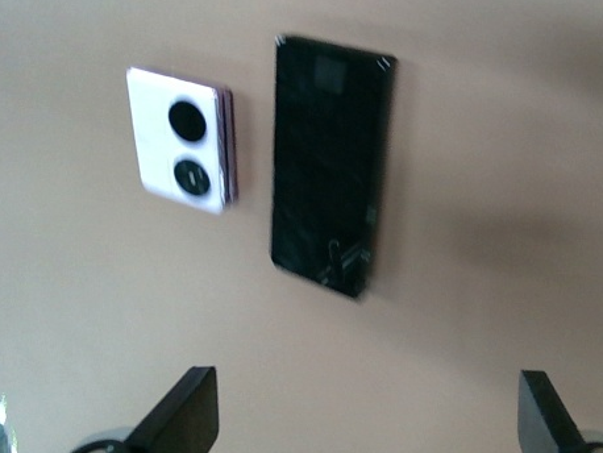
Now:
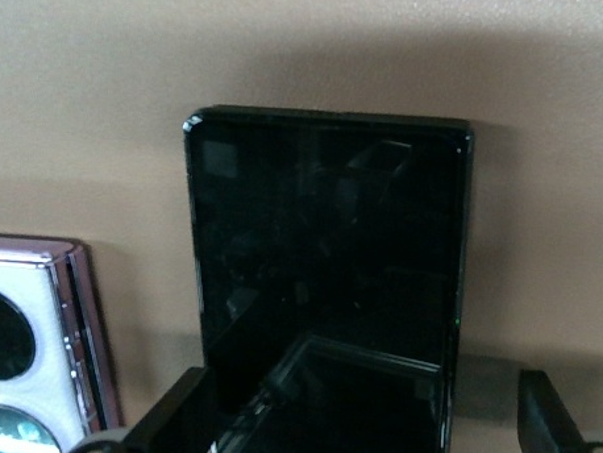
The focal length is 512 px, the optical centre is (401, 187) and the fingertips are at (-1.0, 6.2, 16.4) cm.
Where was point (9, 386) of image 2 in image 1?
[194, 148]
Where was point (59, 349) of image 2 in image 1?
[215, 135]
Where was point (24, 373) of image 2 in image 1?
[200, 141]
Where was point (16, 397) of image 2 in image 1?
[196, 154]
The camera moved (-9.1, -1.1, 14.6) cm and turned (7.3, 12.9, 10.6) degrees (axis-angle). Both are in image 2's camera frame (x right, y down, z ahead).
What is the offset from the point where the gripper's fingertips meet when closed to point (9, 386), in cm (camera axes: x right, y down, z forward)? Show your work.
In image 1: (194, 148)
Lens distortion: small
Without the rotation = (194, 148) rotated by (-7.3, -12.9, -10.6) degrees = (45, 268)
Shift in y = 268 − 386 = -118 px
Pixels from centre = 268 − 187 = 81 px
Depth = (focal length × move down − pixels from centre × move ahead) ÷ shift = (512 × (-1.1) − 81 × 14.6) ÷ (-118) = (-563.2 − 1182.6) ÷ (-118) = -1745.8 ÷ (-118) = 14.8 cm
Right of the camera ≈ -11.5 cm
Down from the camera ≈ 5.8 cm
From the fingertips = (right, down, depth) − fingertips = (-11.5, 5.8, 14.8) − (-1.0, 6.2, 16.4) = (-10.5, -0.4, -1.6) cm
Between the fingers? no
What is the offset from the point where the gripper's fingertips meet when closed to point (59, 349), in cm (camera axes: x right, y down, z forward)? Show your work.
In image 1: (215, 135)
Lens distortion: small
Without the rotation = (215, 135) rotated by (-7.3, -12.9, -10.6) degrees = (70, 249)
Shift in y = 249 − 349 = -100 px
Pixels from centre = 249 − 187 = 62 px
Depth = (focal length × move down − pixels from centre × move ahead) ÷ shift = (512 × (-1.1) − 62 × 14.6) ÷ (-100) = (-563.2 − 905.2) ÷ (-100) = -1468.4 ÷ (-100) = 14.7 cm
Right of the camera = (x − centre x) × depth ÷ focal length = (59 − 401) × 14.7 ÷ 512 = -9.8 cm
Down from the camera = (y − centre y) × depth ÷ focal length = (349 − 187) × 14.7 ÷ 512 = 4.7 cm
From the fingertips = (right, down, depth) − fingertips = (-9.8, 4.7, 14.7) − (-1.0, 6.2, 16.4) = (-8.8, -1.5, -1.7) cm
Between the fingers? no
